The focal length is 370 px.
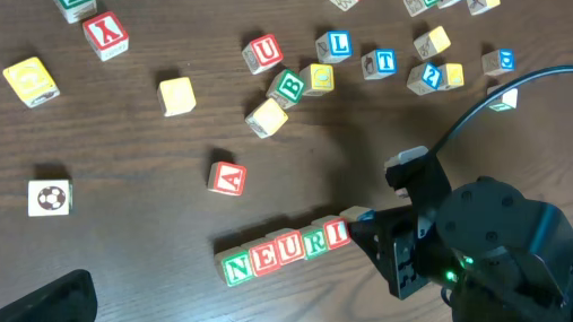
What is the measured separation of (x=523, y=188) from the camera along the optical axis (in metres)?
0.608

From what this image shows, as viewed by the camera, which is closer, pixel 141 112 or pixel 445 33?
pixel 141 112

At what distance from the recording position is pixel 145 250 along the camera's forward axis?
36.4cm

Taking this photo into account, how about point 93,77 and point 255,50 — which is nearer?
point 93,77

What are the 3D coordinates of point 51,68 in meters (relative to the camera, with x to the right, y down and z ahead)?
(-0.227, -0.090, 0.343)

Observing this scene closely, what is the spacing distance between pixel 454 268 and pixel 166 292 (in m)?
0.275

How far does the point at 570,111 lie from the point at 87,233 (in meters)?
0.791

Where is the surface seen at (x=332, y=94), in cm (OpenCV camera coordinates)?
(5.8, -8.5, 47.0)

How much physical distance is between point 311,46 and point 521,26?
41.6 centimetres

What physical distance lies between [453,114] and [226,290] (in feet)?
1.343

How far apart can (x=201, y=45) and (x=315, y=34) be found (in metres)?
0.149

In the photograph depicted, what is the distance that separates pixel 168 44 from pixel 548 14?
2.202 feet

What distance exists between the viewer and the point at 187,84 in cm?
36.5

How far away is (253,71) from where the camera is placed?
16.62 inches

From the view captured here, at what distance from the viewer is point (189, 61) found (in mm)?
398

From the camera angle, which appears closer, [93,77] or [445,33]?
[93,77]

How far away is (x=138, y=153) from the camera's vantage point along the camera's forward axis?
369 mm

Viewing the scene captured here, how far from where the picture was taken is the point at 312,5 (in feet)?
1.538

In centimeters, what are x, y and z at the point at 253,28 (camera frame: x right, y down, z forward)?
(-3.9, -15.6, 43.3)

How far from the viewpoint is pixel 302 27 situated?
46.0 cm

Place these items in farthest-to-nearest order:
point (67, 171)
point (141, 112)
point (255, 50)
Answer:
point (255, 50) → point (141, 112) → point (67, 171)

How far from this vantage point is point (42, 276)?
0.326 meters

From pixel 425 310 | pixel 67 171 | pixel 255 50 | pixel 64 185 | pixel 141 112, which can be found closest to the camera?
pixel 64 185
